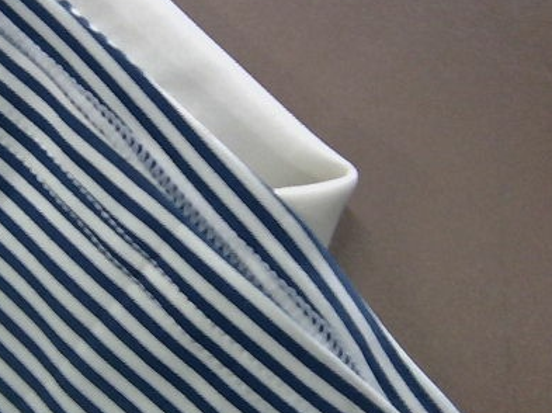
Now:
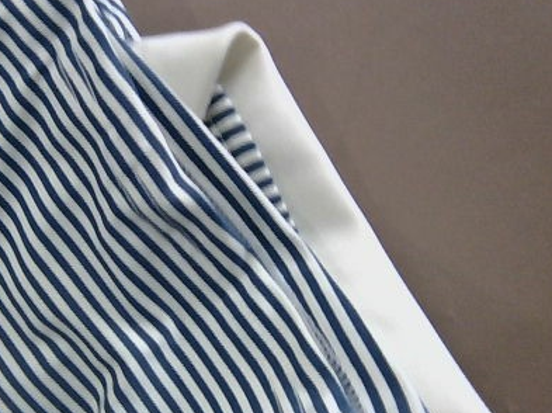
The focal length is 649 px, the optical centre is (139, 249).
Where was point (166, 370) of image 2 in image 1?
out of view
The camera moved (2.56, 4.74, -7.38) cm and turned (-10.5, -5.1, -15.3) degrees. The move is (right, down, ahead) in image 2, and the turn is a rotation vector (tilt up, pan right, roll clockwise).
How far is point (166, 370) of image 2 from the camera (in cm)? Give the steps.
In image 1: out of view, so can't triangulate
Depth ≈ 23.1 cm
